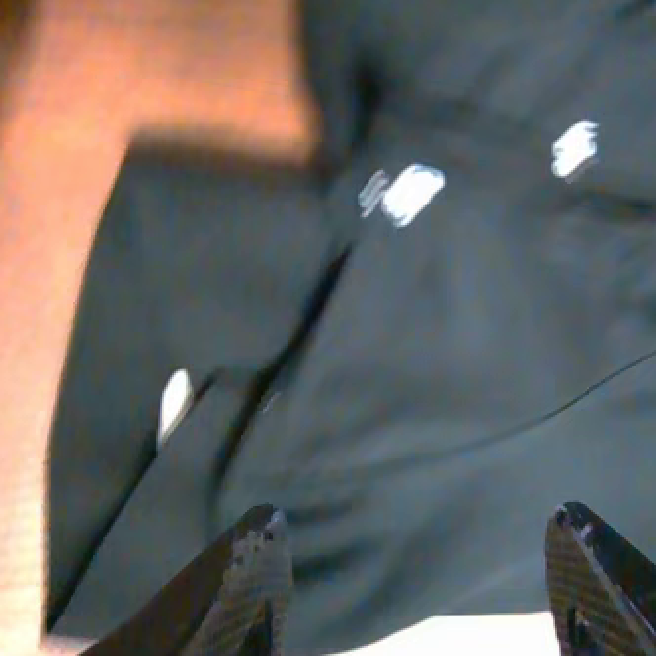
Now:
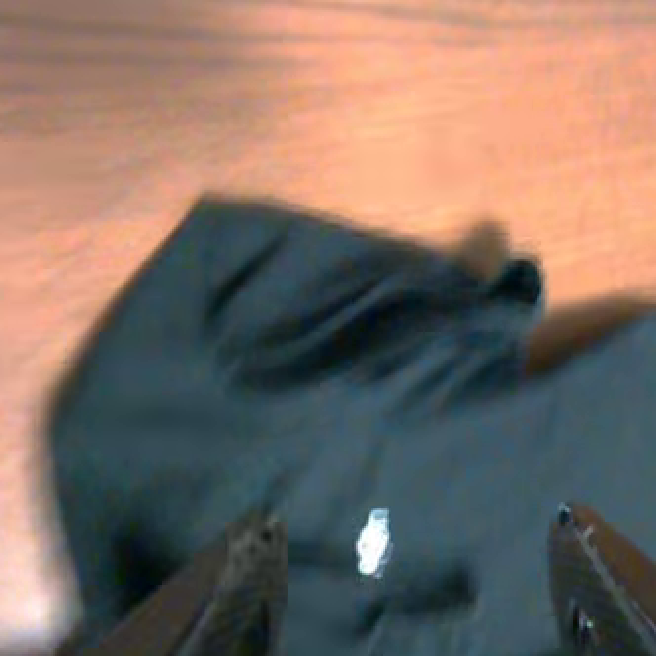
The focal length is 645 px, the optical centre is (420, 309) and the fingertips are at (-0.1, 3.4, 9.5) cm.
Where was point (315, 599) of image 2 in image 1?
[511, 172]
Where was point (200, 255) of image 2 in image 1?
out of view
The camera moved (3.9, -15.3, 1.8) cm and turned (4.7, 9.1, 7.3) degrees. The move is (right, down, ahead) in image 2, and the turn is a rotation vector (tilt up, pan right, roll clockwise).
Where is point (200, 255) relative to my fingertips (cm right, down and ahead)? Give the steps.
Same point in image 1: out of view, so can't triangulate
Depth by eye: about 25.7 cm
Right of the camera = (x - centre x) * depth / focal length = (200 - 420) * 25.7 / 645 = -8.8 cm
Down from the camera = (y - centre y) * depth / focal length = (255 - 309) * 25.7 / 645 = -2.2 cm
From the fingertips = (right, down, depth) - fingertips = (-8.8, -2.2, 25.7) - (-0.1, 3.4, 9.5) = (-8.7, -5.6, 16.2) cm
Between the fingers? no
